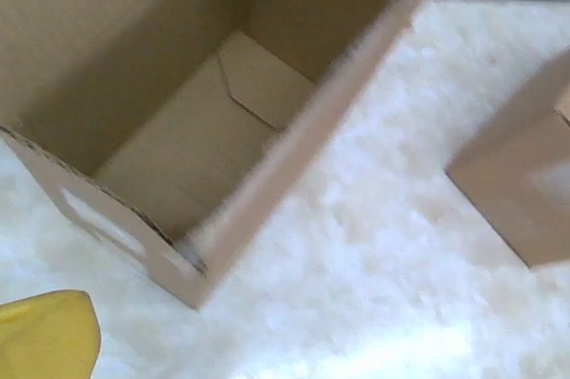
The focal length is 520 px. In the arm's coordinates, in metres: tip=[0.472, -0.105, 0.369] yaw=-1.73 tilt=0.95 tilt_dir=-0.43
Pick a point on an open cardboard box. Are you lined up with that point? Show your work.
Open cardboard box: pixel (182, 95)
Going straight down, the gripper lands at: (188, 364)
Offset right in the picture ~ -0.037 m
Offset up in the picture ~ 0.221 m
Picture right, in the arm's axes = (cos(yaw), sin(yaw)) = (cos(-1.73), sin(-1.73)) = (-0.159, -0.987)
Picture up, in the arm's axes = (-sin(yaw), cos(yaw)) = (0.987, -0.159)
Move = offset right * picture right + offset up * picture up = -0.037 * (-0.159, -0.987) + 0.221 * (0.987, -0.159) = (0.224, 0.001) m
Target = tip + move = (0.472, -0.105) + (0.224, 0.001) = (0.696, -0.104) m
Length of the move = sqrt(0.224**2 + 0.001**2) = 0.224 m
Lined up (within 0.02 m)? 0.224 >= 0.02, so no
